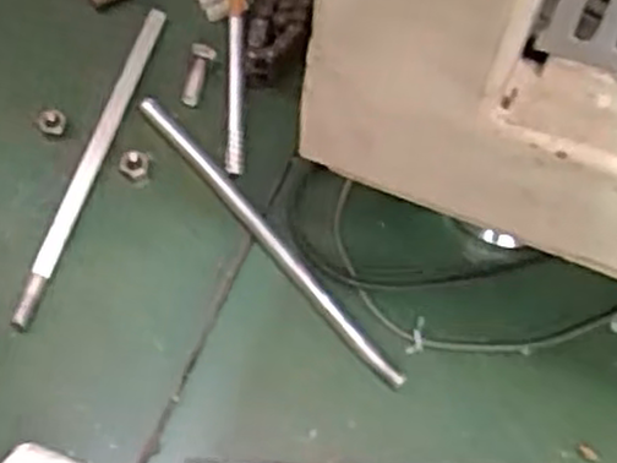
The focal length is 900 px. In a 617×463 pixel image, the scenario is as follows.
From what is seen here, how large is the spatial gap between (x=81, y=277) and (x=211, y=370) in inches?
4.10

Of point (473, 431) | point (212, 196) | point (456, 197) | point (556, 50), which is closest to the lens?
point (556, 50)

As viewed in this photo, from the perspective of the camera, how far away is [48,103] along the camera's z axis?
2.020ft

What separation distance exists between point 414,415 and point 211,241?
6.60 inches

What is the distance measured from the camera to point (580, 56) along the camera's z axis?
1.210 feet

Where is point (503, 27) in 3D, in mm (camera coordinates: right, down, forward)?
(66, -69, 322)

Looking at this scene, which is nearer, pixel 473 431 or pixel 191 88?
pixel 473 431

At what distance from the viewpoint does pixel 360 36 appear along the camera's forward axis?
36.1cm

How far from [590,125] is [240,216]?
26.2cm

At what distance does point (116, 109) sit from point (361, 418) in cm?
26.8

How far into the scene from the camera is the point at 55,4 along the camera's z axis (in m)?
0.666

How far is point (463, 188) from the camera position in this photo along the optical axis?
418 millimetres

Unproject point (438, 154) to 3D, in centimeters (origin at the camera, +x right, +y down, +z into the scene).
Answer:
(5.6, -3.3, 40.4)

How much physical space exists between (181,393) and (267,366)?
0.179 feet

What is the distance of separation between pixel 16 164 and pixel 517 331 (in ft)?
1.132

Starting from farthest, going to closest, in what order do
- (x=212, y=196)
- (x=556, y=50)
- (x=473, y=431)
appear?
(x=212, y=196)
(x=473, y=431)
(x=556, y=50)

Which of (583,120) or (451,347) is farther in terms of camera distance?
(451,347)

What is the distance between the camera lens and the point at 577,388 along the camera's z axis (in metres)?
0.542

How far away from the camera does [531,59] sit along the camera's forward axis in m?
0.391

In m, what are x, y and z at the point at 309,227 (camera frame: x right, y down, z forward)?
(0.000, -0.002, 0.585)

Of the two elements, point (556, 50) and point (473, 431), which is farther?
point (473, 431)

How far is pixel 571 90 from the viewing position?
37.7 centimetres

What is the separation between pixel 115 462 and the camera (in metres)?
0.515
